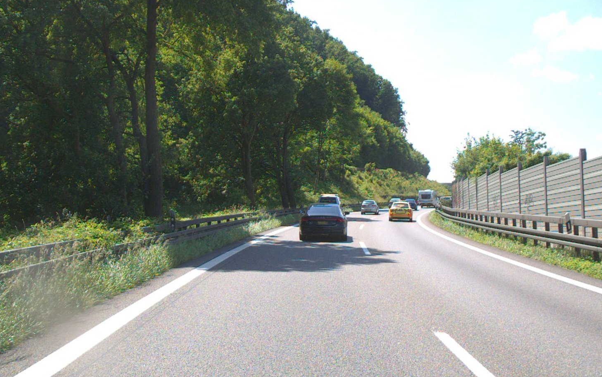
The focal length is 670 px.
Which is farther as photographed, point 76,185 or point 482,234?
point 482,234

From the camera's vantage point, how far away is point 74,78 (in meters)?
25.7

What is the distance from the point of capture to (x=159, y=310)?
9.21 m

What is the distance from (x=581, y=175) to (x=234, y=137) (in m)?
30.0

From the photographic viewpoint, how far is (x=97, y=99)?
79.0 ft

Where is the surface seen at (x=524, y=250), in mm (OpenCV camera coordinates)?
(7093, 1877, 21257)

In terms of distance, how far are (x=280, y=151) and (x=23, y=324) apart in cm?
5091

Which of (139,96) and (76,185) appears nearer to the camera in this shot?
(76,185)

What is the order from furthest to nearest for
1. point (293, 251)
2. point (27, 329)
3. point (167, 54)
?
1. point (167, 54)
2. point (293, 251)
3. point (27, 329)

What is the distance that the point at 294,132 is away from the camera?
65.7m

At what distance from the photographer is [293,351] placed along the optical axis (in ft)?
22.6

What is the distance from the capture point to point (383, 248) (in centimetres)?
2227

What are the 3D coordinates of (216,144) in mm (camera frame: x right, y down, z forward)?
(-6146, -3014, 48603)

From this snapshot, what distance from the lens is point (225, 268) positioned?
14909mm

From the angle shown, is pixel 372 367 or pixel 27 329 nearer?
pixel 372 367

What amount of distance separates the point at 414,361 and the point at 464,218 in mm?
29111

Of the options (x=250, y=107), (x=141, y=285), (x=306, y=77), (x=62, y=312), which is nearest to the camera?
(x=62, y=312)

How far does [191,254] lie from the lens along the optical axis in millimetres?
17190

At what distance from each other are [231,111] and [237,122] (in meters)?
0.98

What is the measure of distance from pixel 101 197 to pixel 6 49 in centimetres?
507

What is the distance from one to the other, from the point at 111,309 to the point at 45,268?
1.11 metres

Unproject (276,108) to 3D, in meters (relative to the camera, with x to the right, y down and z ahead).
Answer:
(-1.76, -5.46, 48.00)

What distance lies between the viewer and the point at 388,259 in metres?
18.0
